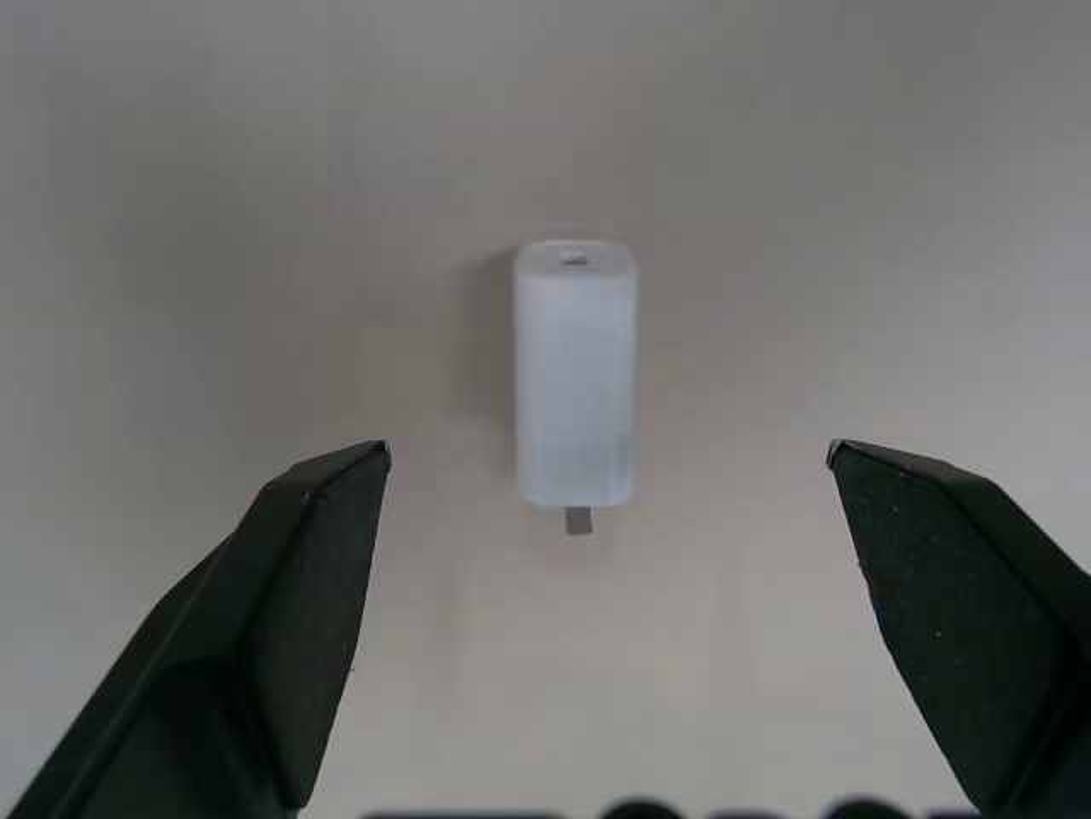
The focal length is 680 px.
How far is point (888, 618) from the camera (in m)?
0.088
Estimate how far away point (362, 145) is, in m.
0.142
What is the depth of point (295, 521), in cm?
7.1
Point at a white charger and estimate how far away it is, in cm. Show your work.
Location: (578, 377)
Endpoints: (515, 387), (634, 387)
Size in the image = 634 - 515 = 119 px
Real size ≈ 2.3 cm
Depth = focal length * real size / size in the image = 680 * 2.3 / 119 = 13.1 cm
